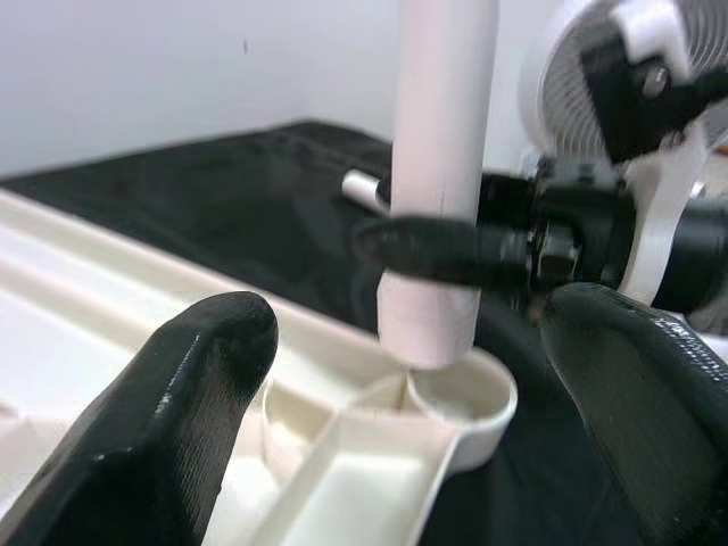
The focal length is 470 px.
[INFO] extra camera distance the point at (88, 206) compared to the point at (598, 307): 11.9 inches
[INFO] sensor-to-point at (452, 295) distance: 7.1 inches
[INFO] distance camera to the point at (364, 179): 17.6 inches
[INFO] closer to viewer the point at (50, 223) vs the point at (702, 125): the point at (702, 125)
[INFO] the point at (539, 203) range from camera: 6.8 inches
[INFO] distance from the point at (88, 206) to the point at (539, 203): 14.7 inches
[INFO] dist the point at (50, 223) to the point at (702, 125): 14.9 inches
